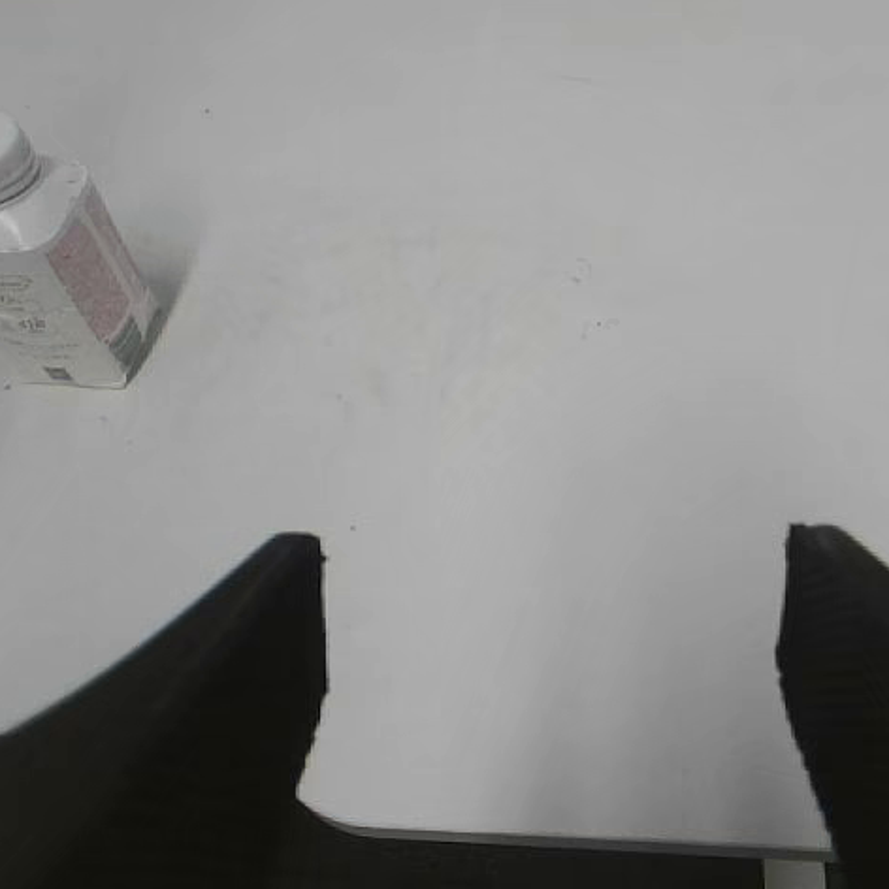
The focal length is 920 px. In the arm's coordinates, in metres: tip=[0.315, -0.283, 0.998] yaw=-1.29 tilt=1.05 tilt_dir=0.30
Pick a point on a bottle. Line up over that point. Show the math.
Bottle: at (53, 266)
Where the gripper would land: (568, 888)
Gap right in the image ≈ -0.203 m
Gap up in the image ≈ 0.219 m
Image right, in the arm's axes = (cos(yaw), sin(yaw)) = (cos(-1.29), sin(-1.29)) = (0.277, -0.961)
Image up, in the arm's axes = (-sin(yaw), cos(yaw)) = (0.961, 0.277)
Move = gap right · image right + gap up · image up = -0.203 · (0.277, -0.961) + 0.219 · (0.961, 0.277) = (0.154, 0.256) m
Goal = tip + move = (0.315, -0.283) + (0.154, 0.256) = (0.469, -0.027) m
Length of the move = √(0.154² + 0.256²) = 0.299 m
Lined up to begin with (within 0.02 m)? 0.299 ≥ 0.02, so no
